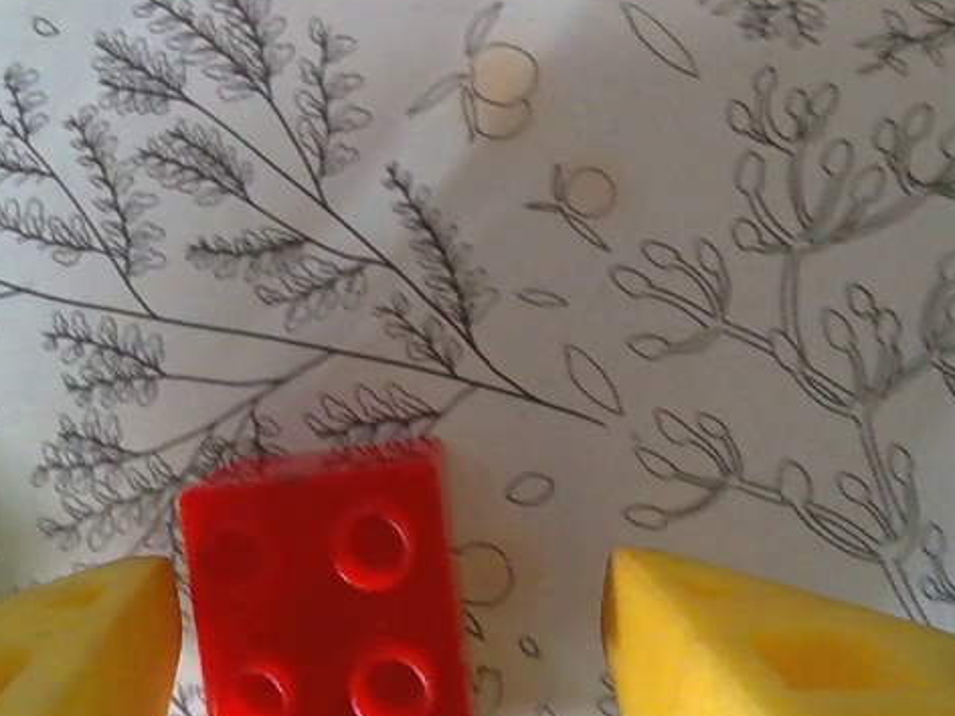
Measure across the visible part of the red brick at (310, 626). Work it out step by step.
Real size ≈ 3.1 cm
Edge pixels: (199, 641), (462, 606)
Size in the image = √((462 - 199)² + (641 - 606)²) = 265 px
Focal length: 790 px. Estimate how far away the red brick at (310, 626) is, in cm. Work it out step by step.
Distance from the camera = focal length · real size / size in the image = 790 · 3.1 / 265 = 9.2 cm
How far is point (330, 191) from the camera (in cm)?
11.3
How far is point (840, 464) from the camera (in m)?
0.10
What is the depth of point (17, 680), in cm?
6.4
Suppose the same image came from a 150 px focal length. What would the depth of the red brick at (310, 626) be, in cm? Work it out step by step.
Distance from the camera = focal length · real size / size in the image = 150 · 3.1 / 265 = 1.8 cm
